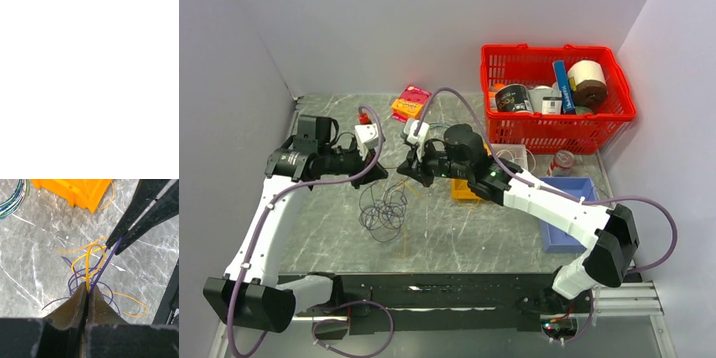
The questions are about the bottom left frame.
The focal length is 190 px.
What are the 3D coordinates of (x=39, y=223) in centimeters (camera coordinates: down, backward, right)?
(-10.3, -42.4, -11.3)

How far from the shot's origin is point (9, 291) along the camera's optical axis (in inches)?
15.67

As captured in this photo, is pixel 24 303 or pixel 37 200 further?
pixel 37 200

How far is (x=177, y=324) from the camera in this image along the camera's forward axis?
406 millimetres

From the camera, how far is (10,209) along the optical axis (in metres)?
0.42

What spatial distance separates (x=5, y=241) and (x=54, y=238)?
108mm

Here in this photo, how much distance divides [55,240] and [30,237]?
0.06 meters

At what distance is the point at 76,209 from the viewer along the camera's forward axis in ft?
1.42

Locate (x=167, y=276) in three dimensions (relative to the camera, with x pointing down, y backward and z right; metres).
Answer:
(0.019, -0.423, 0.180)

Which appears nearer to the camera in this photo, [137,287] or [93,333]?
[93,333]

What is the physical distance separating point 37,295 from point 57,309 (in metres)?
0.32

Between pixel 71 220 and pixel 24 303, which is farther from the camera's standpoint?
pixel 71 220

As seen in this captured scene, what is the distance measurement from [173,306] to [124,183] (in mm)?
318

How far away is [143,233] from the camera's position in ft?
0.37

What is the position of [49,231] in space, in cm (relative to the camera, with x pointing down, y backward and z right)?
(-8.4, -42.3, -9.0)

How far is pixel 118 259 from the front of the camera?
16.62 inches

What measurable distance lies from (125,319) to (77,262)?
0.17 meters

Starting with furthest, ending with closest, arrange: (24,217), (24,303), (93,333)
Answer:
(24,217)
(24,303)
(93,333)

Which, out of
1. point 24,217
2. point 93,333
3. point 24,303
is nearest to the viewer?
point 93,333

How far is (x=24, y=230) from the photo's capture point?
1.376ft

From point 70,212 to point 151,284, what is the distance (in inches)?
9.91

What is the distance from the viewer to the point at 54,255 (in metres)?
0.41

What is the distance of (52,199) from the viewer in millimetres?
434
